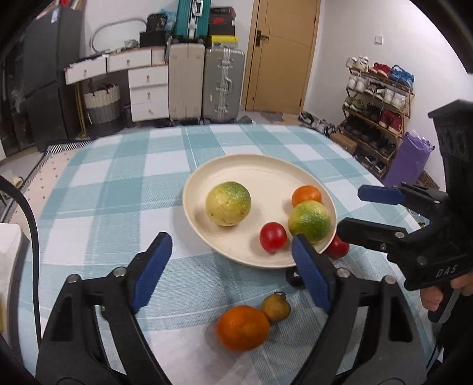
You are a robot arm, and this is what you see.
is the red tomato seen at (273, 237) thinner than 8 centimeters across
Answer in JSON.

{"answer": true}

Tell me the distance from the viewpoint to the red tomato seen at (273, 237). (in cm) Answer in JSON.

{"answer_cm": 20.1}

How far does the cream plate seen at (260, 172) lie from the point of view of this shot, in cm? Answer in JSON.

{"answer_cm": 33.9}

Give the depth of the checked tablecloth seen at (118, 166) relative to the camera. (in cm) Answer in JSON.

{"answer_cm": 32.6}

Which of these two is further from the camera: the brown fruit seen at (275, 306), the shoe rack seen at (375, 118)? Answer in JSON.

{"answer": "shoe rack"}

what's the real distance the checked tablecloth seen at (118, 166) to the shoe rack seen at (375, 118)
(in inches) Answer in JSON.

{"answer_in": 81.0}

